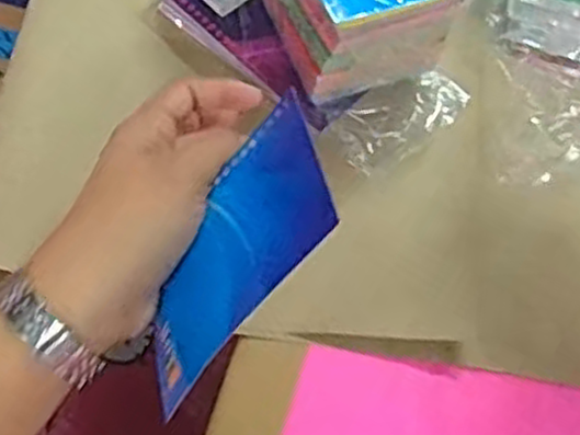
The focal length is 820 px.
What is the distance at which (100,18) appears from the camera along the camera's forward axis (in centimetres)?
48.8

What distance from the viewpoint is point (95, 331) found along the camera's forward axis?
348mm

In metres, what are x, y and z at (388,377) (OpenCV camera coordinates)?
(0.049, 0.078, 0.416)

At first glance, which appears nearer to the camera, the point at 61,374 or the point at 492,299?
the point at 61,374

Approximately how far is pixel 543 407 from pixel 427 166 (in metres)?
0.139

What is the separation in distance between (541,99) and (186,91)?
0.222m

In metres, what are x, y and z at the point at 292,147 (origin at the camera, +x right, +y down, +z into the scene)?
(0.001, -0.029, 0.331)

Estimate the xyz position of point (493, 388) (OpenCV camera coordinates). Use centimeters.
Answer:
(10.2, 8.4, 41.6)

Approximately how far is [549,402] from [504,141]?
0.476 ft

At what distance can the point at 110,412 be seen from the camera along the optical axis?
2.279 feet

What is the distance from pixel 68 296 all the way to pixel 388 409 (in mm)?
167

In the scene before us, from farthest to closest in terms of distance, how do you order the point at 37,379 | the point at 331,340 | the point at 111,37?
the point at 111,37 → the point at 331,340 → the point at 37,379

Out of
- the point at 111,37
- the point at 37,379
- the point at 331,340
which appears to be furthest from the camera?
the point at 111,37

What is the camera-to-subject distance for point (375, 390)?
41.4cm

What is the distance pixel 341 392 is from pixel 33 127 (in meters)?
0.215

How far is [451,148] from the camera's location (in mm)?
464

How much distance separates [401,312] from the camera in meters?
0.432

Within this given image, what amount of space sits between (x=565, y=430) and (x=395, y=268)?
0.374ft

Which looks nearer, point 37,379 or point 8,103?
point 37,379

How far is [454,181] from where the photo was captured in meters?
0.459

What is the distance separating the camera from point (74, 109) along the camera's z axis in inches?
17.87

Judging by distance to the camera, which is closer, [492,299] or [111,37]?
[492,299]

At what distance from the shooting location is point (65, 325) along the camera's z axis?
339 millimetres
